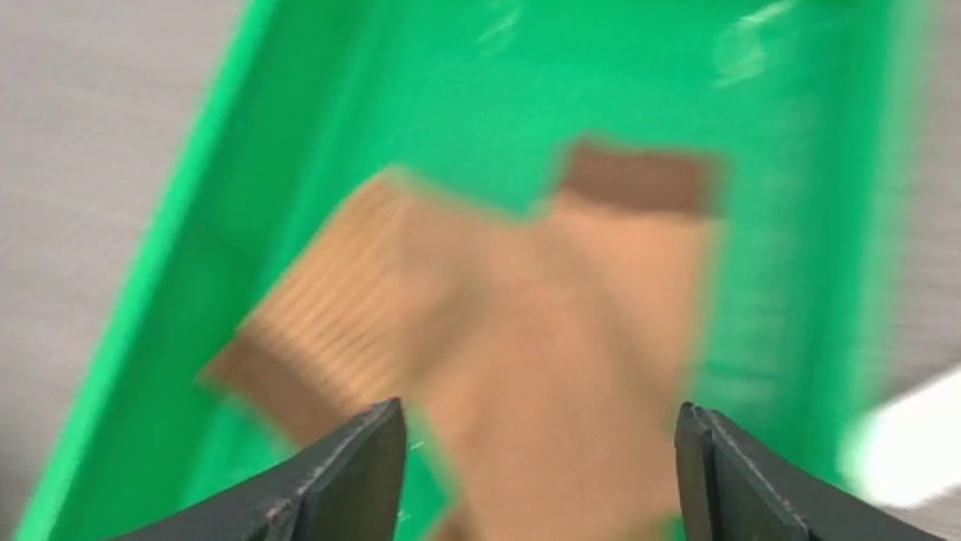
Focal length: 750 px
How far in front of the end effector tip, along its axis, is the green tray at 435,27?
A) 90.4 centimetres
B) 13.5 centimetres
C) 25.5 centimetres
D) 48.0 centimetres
C) 25.5 centimetres

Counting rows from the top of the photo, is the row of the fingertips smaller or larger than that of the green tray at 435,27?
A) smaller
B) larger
B) larger

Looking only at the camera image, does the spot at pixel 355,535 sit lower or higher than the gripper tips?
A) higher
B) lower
B) lower

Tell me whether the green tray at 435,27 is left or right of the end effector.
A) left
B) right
A) left

